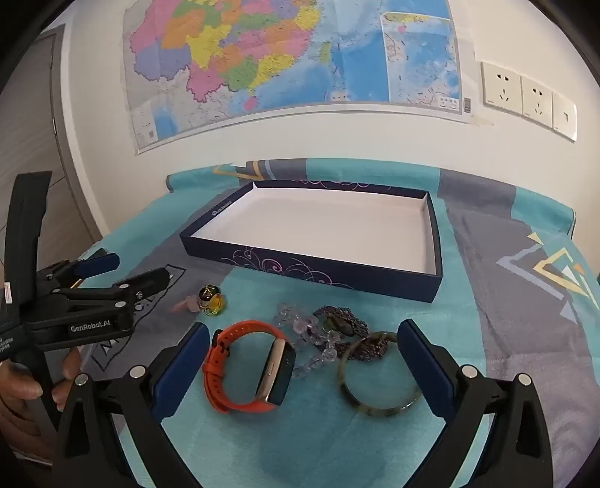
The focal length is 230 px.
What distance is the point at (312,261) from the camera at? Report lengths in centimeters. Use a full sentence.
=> The point at (312,261) has a depth from the camera of 19.9 centimetres.
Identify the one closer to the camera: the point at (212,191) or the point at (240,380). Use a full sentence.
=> In this photo, of the point at (212,191) and the point at (240,380), the one closer to the camera is the point at (240,380).
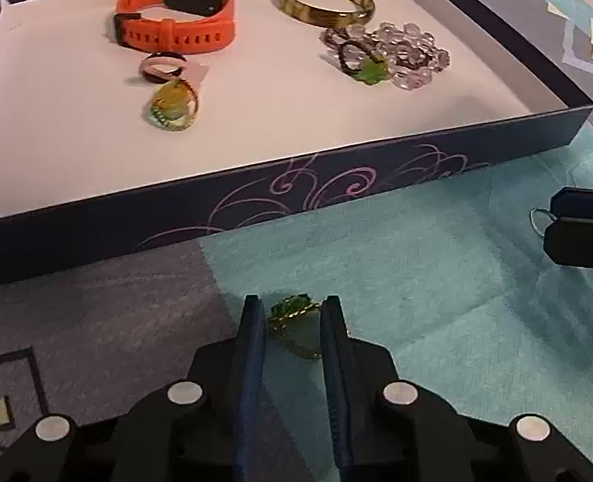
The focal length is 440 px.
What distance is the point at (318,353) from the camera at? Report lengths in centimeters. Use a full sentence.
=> The point at (318,353) has a depth from the camera of 12.8 centimetres.
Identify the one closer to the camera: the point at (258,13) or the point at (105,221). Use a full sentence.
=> In this photo, of the point at (258,13) and the point at (105,221), the one closer to the camera is the point at (105,221).
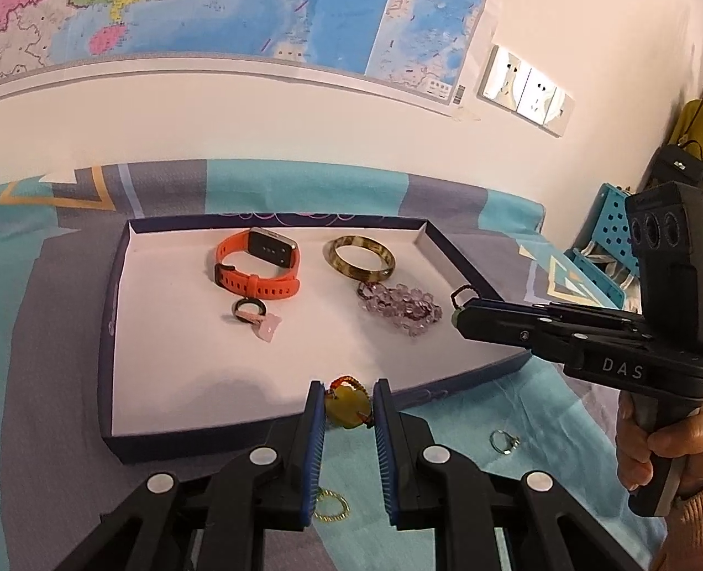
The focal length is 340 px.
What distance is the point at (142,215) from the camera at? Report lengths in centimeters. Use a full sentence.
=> The point at (142,215) has a depth from the camera of 29.9 centimetres.
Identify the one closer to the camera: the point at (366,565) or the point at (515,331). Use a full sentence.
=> In this photo, of the point at (366,565) and the point at (515,331), the one closer to the camera is the point at (366,565).
